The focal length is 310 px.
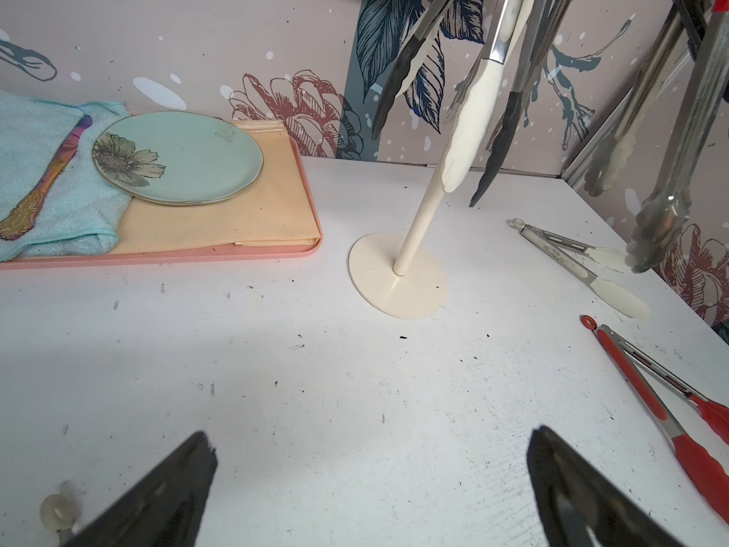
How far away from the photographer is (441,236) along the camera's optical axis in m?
0.515

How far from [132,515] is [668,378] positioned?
0.605 metres

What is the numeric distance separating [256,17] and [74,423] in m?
0.485

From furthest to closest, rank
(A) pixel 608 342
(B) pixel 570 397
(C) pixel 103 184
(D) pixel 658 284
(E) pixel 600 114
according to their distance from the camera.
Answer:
1. (E) pixel 600 114
2. (D) pixel 658 284
3. (A) pixel 608 342
4. (B) pixel 570 397
5. (C) pixel 103 184

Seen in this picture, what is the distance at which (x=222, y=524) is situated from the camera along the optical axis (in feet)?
0.757

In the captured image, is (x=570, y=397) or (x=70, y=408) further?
(x=570, y=397)

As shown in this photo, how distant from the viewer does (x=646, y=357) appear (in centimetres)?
45.4

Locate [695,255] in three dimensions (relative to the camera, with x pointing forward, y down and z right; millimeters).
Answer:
(644, -36, 679)

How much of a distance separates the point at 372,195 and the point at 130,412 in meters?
0.409

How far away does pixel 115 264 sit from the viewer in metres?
0.324

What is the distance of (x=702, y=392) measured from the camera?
0.465 m

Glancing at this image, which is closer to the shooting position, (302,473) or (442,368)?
(302,473)

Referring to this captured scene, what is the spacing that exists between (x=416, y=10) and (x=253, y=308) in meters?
0.498

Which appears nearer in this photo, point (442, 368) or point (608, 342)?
point (442, 368)

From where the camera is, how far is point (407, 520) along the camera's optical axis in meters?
0.264

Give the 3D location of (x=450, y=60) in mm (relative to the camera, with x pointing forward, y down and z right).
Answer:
(569, -366, 157)

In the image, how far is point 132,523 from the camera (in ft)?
0.222

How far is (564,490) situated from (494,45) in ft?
0.758

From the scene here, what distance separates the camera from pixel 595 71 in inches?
26.74

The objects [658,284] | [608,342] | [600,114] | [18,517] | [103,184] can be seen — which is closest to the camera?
[18,517]

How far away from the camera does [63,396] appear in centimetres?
24.9

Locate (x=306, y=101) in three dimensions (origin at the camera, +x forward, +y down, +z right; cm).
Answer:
(53.0, -27.5, -9.9)

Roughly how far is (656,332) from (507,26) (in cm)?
56.0
